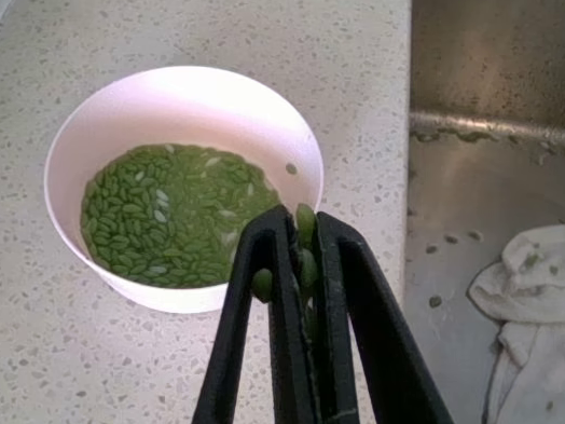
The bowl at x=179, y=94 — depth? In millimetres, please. 336 mm
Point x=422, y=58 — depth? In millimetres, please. 602 mm
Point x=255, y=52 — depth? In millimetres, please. 403 mm
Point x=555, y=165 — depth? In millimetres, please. 633 mm
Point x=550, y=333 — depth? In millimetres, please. 531 mm
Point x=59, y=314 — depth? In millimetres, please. 303 mm
